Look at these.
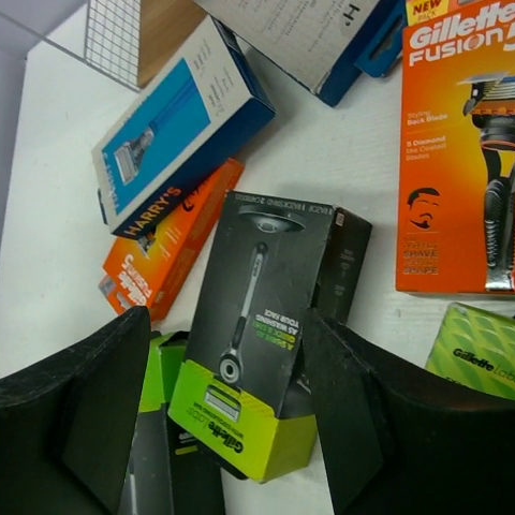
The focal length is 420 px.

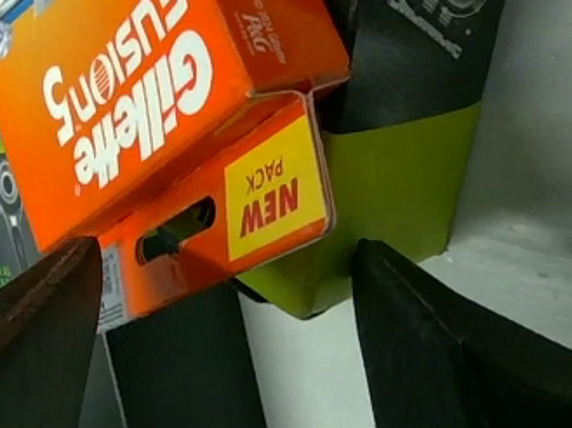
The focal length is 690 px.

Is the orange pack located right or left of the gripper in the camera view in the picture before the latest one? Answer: Right
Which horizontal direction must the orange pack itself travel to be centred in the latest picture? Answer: Right
